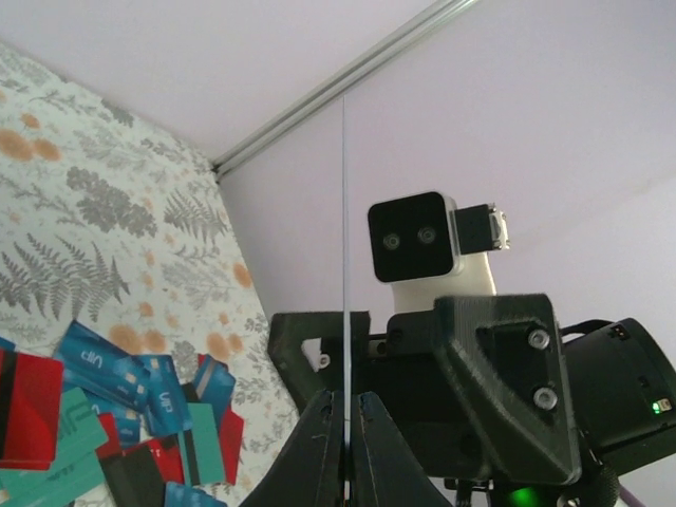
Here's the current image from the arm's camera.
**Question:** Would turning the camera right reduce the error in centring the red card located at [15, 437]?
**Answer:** no

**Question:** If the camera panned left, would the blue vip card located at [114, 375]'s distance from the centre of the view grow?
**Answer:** no

